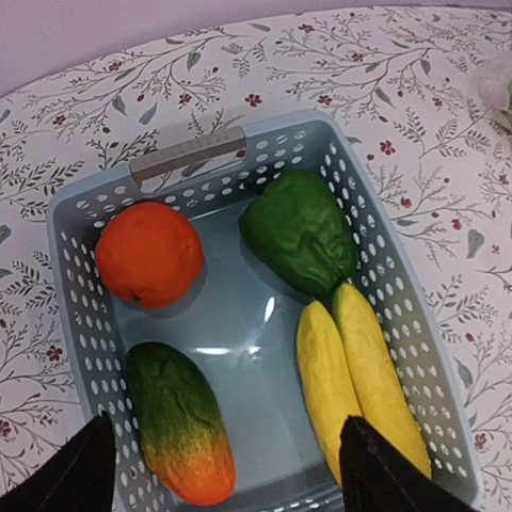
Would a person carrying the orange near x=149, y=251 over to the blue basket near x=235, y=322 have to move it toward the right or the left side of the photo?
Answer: right
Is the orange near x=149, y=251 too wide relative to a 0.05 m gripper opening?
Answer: yes
